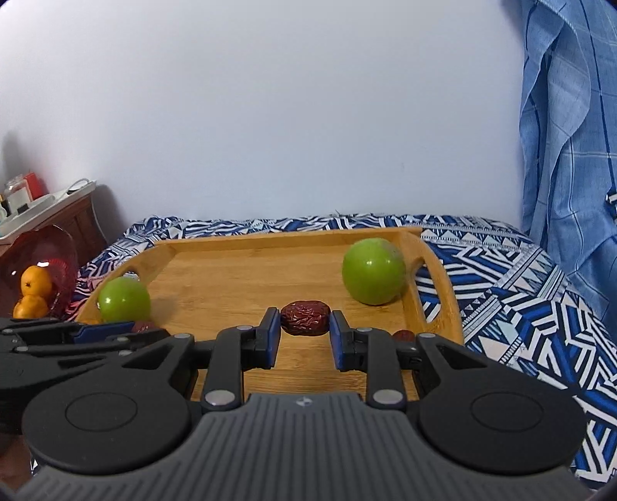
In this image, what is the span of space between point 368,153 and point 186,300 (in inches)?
14.61

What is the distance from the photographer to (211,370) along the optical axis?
6.8cm

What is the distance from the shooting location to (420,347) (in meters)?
0.082

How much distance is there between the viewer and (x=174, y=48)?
415 mm

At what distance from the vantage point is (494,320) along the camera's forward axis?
0.218 metres

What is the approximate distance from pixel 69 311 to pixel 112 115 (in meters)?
0.444

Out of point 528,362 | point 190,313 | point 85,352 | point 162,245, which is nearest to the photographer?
point 85,352

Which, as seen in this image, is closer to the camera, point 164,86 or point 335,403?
point 335,403

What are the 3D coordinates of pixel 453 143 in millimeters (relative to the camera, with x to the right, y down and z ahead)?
(262, -179, 434)

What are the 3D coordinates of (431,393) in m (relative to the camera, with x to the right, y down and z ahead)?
(0.029, 0.034, 0.055)

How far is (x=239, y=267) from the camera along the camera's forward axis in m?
0.333

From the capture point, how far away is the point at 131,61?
431 mm

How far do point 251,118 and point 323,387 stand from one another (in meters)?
0.450

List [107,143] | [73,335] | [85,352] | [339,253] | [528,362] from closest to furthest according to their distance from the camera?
[85,352] < [73,335] < [528,362] < [339,253] < [107,143]

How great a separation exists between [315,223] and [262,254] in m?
0.146

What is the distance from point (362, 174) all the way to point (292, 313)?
1.315 ft

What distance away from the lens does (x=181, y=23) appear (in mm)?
387

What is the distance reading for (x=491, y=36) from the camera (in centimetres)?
31.7

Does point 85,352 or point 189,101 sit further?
point 189,101

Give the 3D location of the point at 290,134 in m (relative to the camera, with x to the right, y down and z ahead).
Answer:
(-0.024, -0.195, 0.478)

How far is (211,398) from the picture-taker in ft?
0.184

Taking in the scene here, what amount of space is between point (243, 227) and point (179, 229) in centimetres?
13.2

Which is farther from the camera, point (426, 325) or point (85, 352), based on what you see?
point (426, 325)
